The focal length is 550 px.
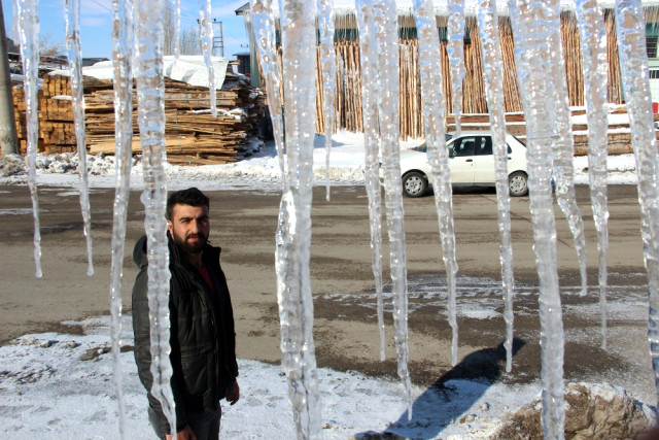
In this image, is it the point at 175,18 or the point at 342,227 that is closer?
the point at 175,18

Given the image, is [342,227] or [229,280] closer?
[229,280]

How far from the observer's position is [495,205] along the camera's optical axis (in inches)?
462

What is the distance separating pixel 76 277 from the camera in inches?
258

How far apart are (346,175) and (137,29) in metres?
14.0

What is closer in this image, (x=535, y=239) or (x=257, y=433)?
(x=535, y=239)

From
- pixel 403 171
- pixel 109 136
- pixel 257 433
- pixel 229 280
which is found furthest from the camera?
pixel 109 136

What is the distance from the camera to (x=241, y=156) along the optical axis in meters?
18.2

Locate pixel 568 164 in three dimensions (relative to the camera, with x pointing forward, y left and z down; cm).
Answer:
(196, -85, -20)

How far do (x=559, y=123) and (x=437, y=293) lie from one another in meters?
4.19

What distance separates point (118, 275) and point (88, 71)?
18.4 m

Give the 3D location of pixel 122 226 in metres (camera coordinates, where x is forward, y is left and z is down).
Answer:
(1.88, 0.71, 0.02)

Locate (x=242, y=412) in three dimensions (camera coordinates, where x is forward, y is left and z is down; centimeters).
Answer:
(347, 55, 121)

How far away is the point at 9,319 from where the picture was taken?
5.10 m

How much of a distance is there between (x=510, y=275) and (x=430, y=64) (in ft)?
2.82

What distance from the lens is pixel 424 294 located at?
592 centimetres

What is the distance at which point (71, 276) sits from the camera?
259 inches

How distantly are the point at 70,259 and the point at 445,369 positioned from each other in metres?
5.40

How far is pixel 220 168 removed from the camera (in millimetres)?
16781

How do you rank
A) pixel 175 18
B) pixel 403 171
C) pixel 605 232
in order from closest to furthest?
pixel 605 232 → pixel 175 18 → pixel 403 171

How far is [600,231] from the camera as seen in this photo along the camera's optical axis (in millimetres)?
2014

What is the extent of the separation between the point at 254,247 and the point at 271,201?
4279mm

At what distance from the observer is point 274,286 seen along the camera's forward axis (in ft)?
20.2
